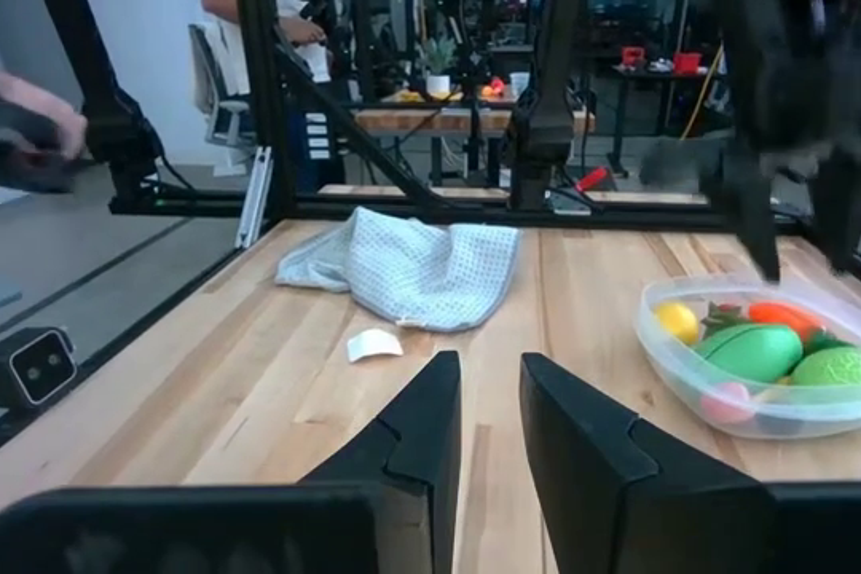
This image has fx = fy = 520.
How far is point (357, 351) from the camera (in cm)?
44.5
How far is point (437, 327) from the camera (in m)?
0.479
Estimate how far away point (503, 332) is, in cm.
48.2
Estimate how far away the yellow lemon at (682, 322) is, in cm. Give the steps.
Real span ≈ 3.6 cm
Opposite edges: (659, 305), (697, 333)
Span in the image = sqrt((697 - 659)^2 + (333 - 305)^2) = 47 px
Distance from the camera = focal length * real span / span in the image = 520 * 3.6 / 47 = 39.8 cm
